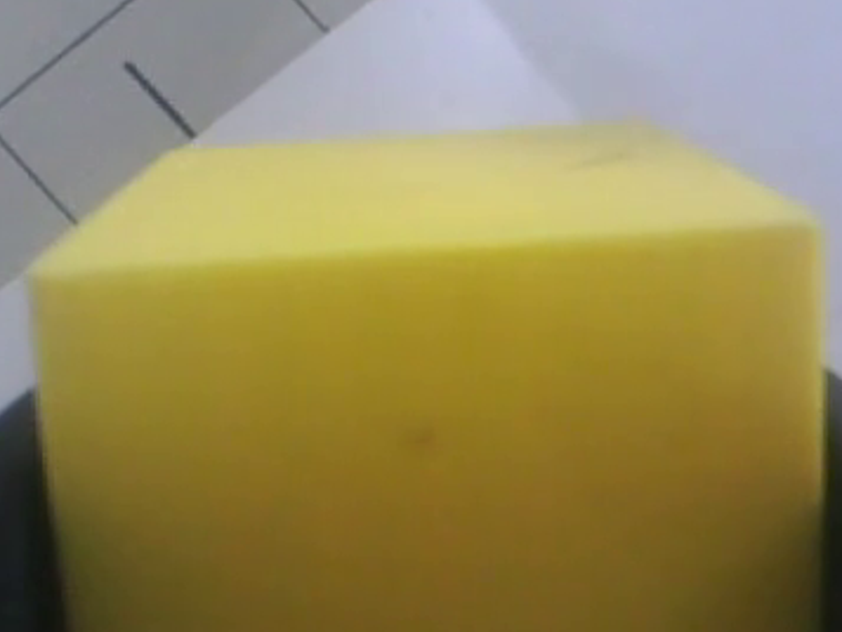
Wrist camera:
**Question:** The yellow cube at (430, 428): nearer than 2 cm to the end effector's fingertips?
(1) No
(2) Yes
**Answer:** (1) No

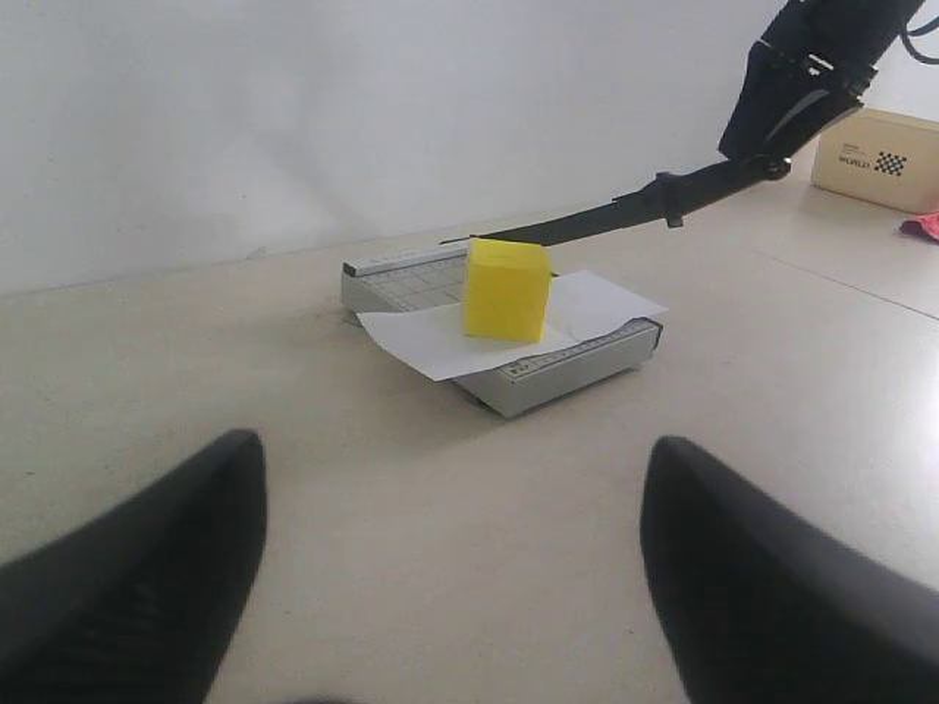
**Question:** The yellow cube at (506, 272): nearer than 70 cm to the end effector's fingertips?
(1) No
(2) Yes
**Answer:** (2) Yes

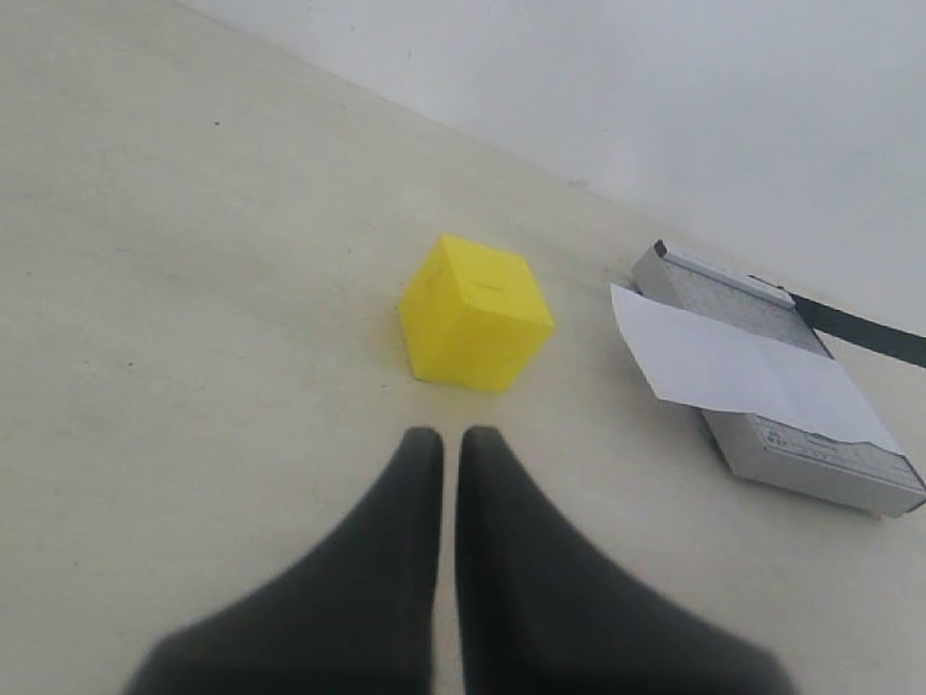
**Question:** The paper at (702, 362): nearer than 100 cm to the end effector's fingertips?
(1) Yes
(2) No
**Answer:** (1) Yes

